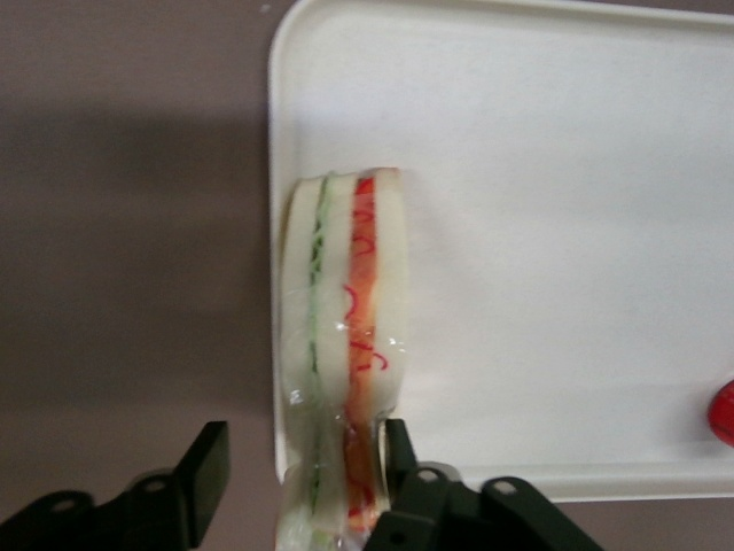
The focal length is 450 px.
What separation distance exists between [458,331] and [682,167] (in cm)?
13.8

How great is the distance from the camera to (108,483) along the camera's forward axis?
0.854 ft

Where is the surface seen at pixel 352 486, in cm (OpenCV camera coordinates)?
(-0.6, 6.5, 14.2)

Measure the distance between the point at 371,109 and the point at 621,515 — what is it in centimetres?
31.8

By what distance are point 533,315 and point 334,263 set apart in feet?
0.437

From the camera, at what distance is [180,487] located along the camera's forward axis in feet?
0.372

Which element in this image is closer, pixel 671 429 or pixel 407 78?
pixel 407 78

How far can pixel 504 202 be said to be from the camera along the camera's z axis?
8.60 inches

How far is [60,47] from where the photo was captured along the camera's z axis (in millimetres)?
180

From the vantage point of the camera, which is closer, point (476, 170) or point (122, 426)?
point (476, 170)

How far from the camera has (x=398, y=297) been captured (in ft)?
0.516

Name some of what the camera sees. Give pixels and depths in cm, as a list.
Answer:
- tray (551,230): 22.6 cm
- sandwich (344,333): 15.3 cm

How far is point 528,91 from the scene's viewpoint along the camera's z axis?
0.201 meters

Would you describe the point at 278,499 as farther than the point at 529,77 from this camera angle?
Yes

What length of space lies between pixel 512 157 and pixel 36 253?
0.229 meters

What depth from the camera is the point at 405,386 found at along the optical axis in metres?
0.252

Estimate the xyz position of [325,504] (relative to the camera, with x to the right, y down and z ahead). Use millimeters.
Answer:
(-14, 71, 142)

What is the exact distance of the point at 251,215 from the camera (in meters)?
0.211
